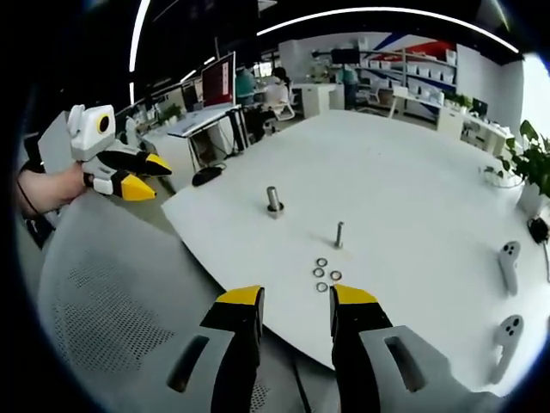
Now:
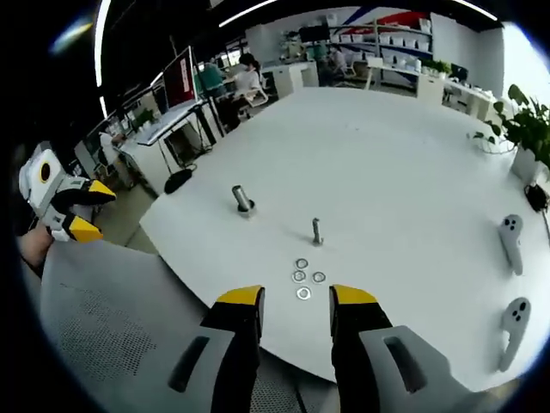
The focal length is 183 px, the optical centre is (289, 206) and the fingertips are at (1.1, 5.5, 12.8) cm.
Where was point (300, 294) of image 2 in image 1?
[318, 288]
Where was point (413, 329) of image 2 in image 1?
[413, 330]
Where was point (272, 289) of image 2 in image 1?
[291, 283]
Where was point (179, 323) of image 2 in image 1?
[191, 303]
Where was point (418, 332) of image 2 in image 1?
[418, 333]
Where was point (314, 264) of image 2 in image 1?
[332, 264]
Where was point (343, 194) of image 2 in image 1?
[363, 208]
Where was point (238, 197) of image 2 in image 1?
[271, 197]
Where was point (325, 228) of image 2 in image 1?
[345, 233]
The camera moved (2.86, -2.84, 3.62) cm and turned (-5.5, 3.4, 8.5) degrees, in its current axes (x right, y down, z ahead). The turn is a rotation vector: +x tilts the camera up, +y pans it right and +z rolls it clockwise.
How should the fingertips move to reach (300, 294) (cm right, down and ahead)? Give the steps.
In image 1: (318, 288)
Lens distortion: small
Corrected for the turn = (318, 288) rotated by (5.5, -3.4, -8.5) degrees = (316, 263)
Parallax in y = 263 − 294 = -31 px
Pixels from centre = 263 − 206 = 57 px
Depth = (focal length × move down − pixels from centre × move ahead) / parallax = (183 × (-2.84) − 57 × 3.62) / (-31) = (-519.72 − 206.34) / (-31) = -726.06 / (-31) = 23.4 cm
Right of the camera ≈ 1.5 cm
Down from the camera ≈ 12.4 cm
Offset = (right, down, depth) − fingertips = (1.5, 12.4, 23.4) − (1.1, 5.5, 12.8) = (0.4, 6.9, 10.6) cm
Is that point where the fingertips would close? no
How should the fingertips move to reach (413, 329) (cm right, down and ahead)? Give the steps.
In image 1: (413, 330)
Lens distortion: too large to triangulate
Estimated depth ≈ 15.3 cm
Right of the camera ≈ 16.1 cm
Down from the camera ≈ 15.9 cm
Offset = (right, down, depth) − fingertips = (16.1, 15.9, 15.3) − (1.1, 5.5, 12.8) = (15.0, 10.4, 2.5) cm
Is that point where the fingertips would close? no
